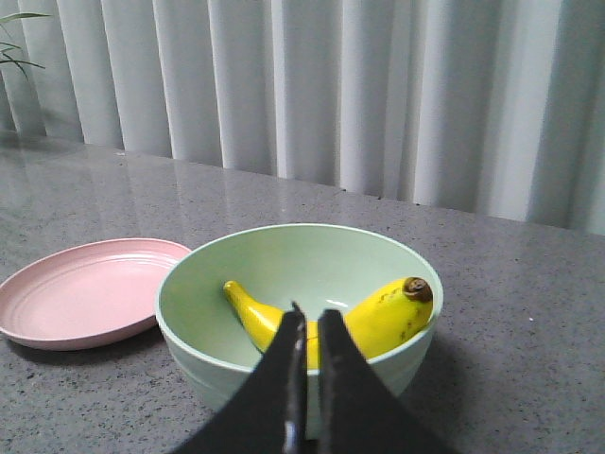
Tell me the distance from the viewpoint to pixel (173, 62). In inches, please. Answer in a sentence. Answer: In camera coordinates, pixel (173, 62) has a depth of 36.0 in.
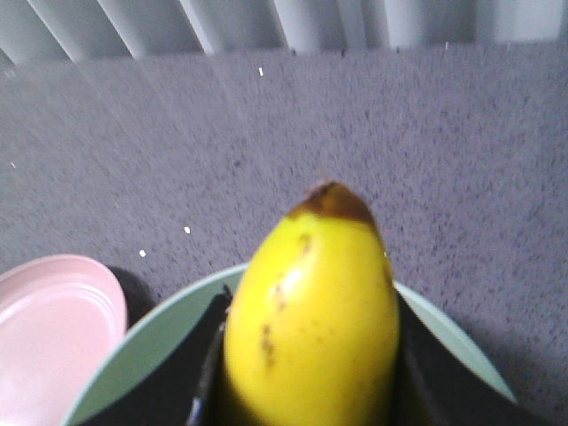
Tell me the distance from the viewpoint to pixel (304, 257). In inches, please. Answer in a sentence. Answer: In camera coordinates, pixel (304, 257) has a depth of 3.2 in.
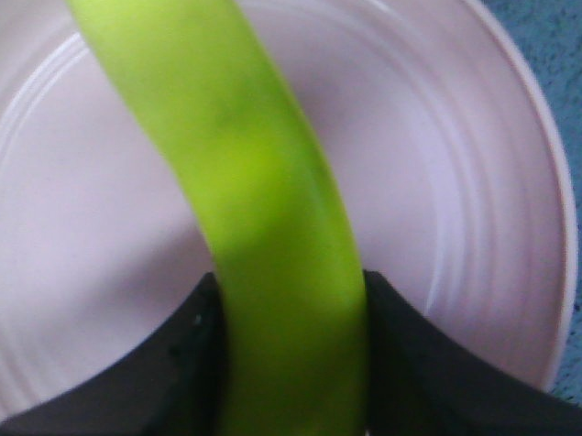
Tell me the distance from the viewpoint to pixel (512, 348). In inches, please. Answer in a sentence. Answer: In camera coordinates, pixel (512, 348) has a depth of 5.9 in.
